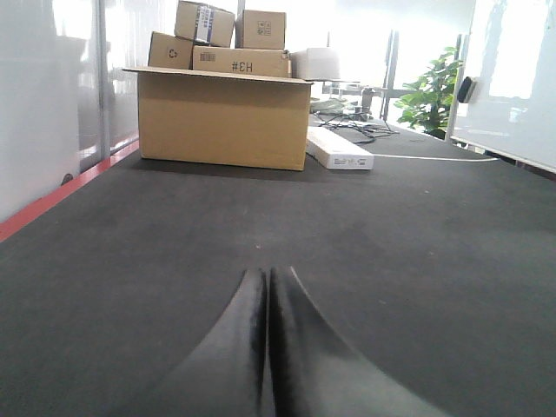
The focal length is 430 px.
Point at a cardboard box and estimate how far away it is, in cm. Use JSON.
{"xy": [200, 116], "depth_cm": 111.0}
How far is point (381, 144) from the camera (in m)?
1.722
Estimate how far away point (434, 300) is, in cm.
53.0
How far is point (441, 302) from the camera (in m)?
0.524
